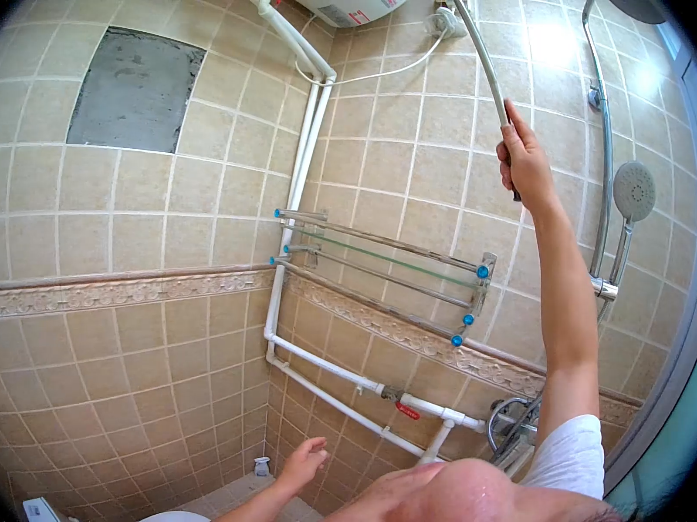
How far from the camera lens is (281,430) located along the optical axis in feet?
3.234

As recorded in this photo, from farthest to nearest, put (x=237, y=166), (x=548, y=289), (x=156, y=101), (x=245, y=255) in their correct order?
(x=245, y=255)
(x=237, y=166)
(x=156, y=101)
(x=548, y=289)

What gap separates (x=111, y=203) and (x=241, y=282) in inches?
18.76

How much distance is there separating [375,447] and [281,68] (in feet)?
4.121

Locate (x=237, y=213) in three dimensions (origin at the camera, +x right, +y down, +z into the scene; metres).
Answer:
(-0.324, -0.141, 0.729)

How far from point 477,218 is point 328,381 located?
698mm

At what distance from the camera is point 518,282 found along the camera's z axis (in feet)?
1.721

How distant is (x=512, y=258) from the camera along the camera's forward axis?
53.3 cm

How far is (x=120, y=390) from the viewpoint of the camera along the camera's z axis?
0.508 m

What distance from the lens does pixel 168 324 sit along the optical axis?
2.045ft

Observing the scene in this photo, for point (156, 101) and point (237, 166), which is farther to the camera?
point (237, 166)

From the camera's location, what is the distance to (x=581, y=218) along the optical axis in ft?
1.394

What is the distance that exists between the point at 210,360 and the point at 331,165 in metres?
0.758

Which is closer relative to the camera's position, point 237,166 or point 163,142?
point 163,142

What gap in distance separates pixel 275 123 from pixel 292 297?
0.592 m

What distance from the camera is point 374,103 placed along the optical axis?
694mm

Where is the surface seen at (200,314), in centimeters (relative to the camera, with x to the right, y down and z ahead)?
(-44.8, 16.6, 71.3)

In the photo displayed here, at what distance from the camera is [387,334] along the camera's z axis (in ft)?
2.376

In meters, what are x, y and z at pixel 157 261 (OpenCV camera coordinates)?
(-0.496, 0.000, 0.564)

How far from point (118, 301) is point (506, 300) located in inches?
37.91

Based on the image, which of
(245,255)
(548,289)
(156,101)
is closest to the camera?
(548,289)

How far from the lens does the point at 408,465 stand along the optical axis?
0.654 meters

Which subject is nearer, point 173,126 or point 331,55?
point 173,126
